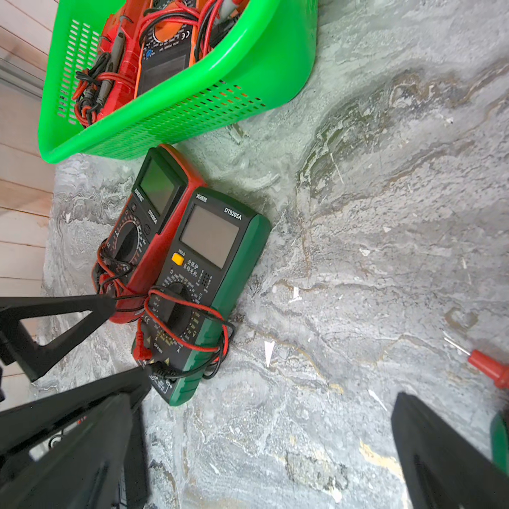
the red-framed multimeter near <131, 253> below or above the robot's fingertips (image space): Above.
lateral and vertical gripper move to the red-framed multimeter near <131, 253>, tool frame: Left 0.147 meters, down 0.054 meters.
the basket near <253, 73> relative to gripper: Left 0.009 meters, up 0.103 meters, forward 0.165 meters.
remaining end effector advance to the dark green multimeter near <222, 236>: 0.158 meters.
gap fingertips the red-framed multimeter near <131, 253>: 0.266 meters.
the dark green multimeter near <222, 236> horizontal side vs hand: Left.
